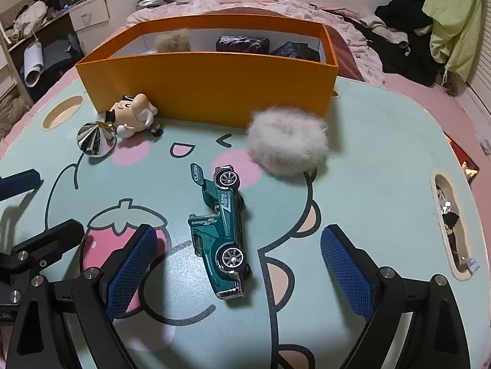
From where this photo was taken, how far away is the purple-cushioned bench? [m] I don't see any purple-cushioned bench in this image.
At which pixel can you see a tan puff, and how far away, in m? (x=173, y=40), 0.179 m
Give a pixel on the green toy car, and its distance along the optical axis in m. (x=226, y=231), 0.092 m
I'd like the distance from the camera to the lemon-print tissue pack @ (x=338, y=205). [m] I don't see the lemon-print tissue pack anywhere in the frame.
